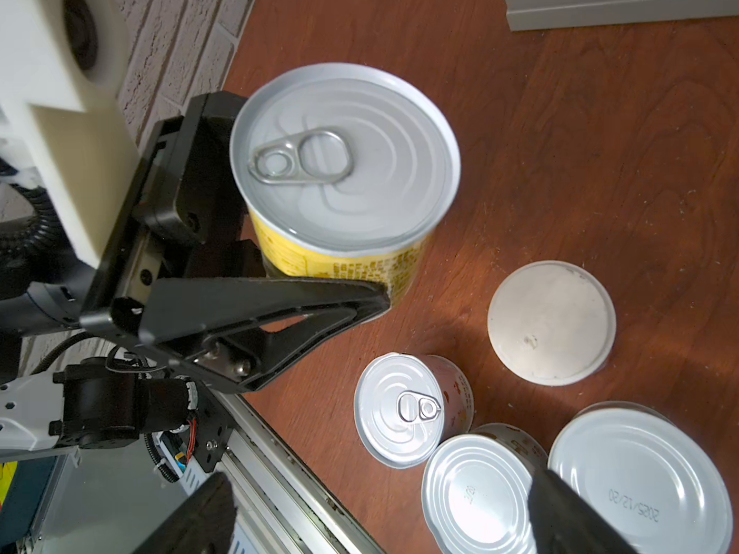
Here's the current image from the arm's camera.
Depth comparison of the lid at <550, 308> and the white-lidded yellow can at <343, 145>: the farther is the lid.
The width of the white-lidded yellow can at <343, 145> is 0.073 metres.
